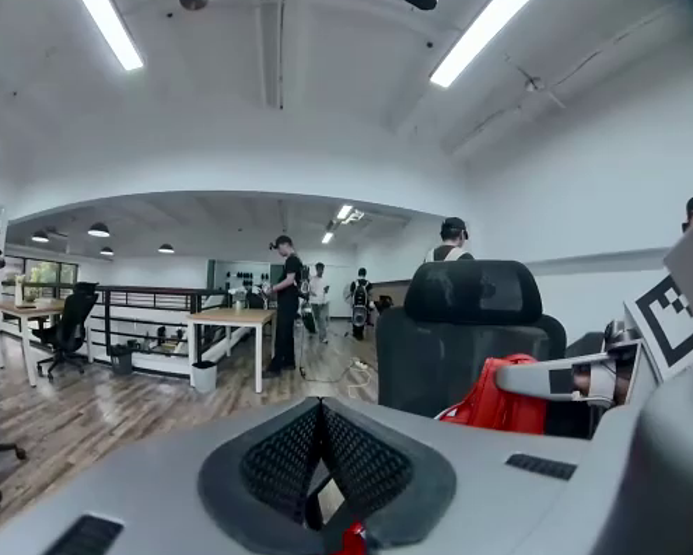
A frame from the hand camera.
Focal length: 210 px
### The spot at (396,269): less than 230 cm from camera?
no

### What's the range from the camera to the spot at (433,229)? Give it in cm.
408 cm

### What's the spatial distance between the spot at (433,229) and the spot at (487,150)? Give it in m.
1.75 m

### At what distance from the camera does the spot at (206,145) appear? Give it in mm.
2072 mm

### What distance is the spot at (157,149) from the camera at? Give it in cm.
189 cm

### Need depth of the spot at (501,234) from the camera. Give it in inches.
98 in

